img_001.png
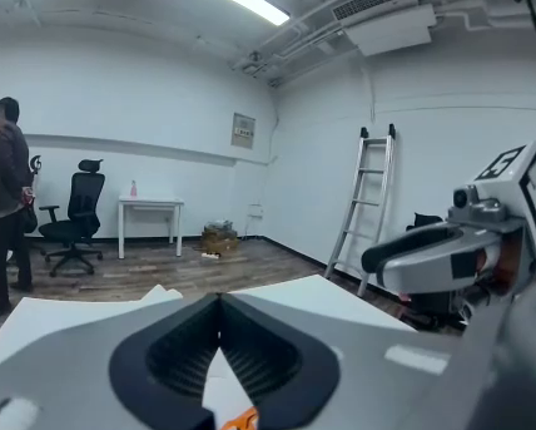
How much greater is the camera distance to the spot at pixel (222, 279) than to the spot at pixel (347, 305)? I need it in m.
about 1.29 m
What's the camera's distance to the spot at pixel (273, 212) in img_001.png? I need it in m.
about 3.15 m
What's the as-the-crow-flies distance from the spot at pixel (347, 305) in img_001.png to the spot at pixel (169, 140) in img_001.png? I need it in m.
about 2.44 m
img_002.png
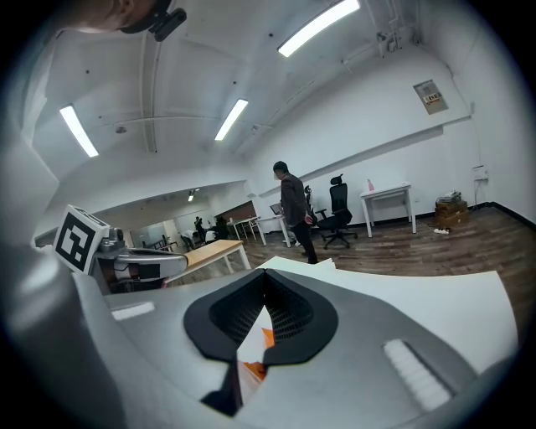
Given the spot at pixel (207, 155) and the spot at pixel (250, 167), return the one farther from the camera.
the spot at pixel (250, 167)
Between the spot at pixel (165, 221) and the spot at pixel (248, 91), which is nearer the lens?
the spot at pixel (248, 91)
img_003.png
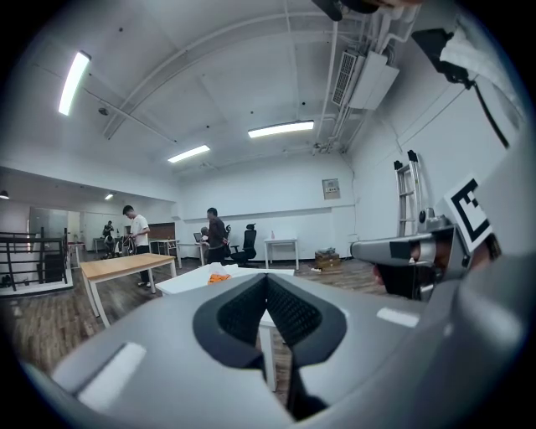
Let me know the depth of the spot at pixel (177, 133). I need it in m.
about 2.17 m
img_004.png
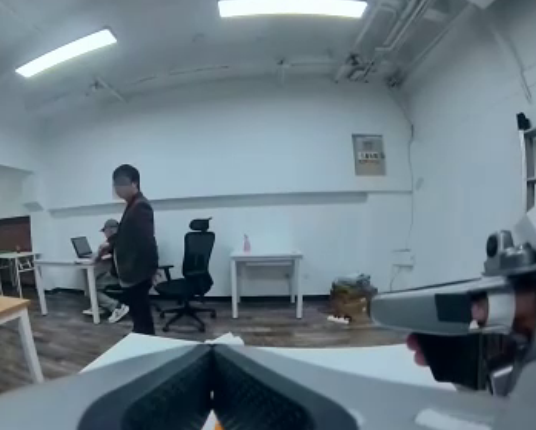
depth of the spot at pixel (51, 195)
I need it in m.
about 2.47 m
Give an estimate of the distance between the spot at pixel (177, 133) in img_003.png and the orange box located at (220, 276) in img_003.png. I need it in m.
about 3.06 m
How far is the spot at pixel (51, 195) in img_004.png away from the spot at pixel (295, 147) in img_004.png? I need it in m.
about 3.49 m
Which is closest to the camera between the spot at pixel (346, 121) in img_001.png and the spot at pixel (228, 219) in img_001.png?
the spot at pixel (346, 121) in img_001.png
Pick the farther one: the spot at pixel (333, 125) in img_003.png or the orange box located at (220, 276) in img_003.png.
the spot at pixel (333, 125) in img_003.png
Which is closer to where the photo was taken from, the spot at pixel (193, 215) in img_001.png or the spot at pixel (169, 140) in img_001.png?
the spot at pixel (169, 140) in img_001.png
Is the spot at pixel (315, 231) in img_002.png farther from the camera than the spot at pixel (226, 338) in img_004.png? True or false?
true
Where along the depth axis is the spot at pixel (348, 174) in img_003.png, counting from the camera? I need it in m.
about 2.76 m
